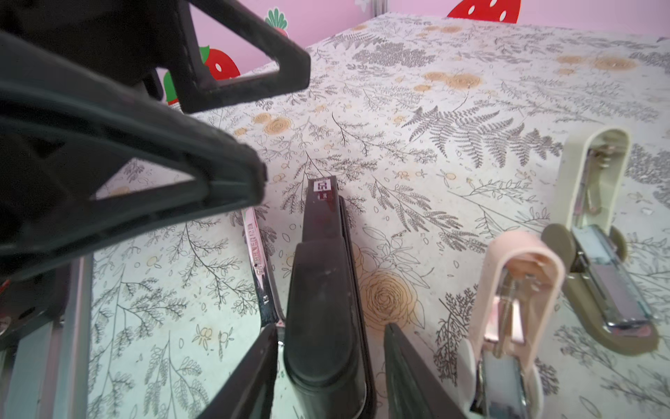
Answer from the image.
In the camera image, which side of the silver metal bar at pixel <259, 261>, left or right, is the one farther from the gripper?
a: right
b: left
Answer:
b
Starting at the camera, which would the arm touch after the shorter straight move, the black stapler at pixel <326, 290> or the silver metal bar at pixel <259, 261>?
a: the black stapler
b: the silver metal bar
Answer:
a
